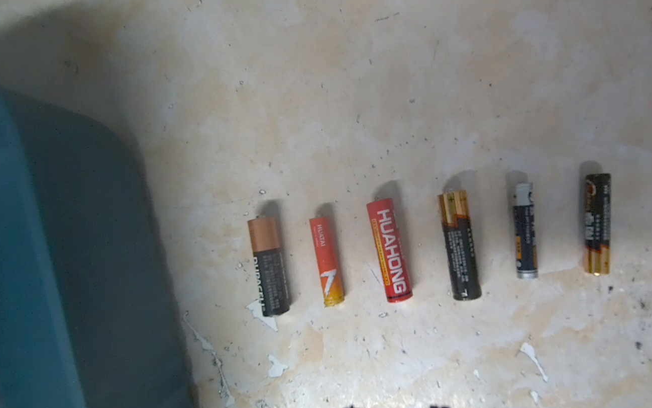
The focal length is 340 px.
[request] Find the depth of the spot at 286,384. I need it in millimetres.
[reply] 187 millimeters
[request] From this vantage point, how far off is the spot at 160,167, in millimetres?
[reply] 213 millimeters
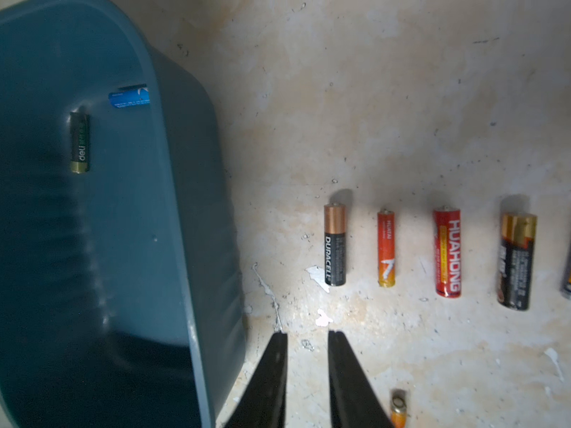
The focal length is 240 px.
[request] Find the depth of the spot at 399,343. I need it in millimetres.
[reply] 157 millimeters
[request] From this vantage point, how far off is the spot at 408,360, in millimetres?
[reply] 157 millimeters
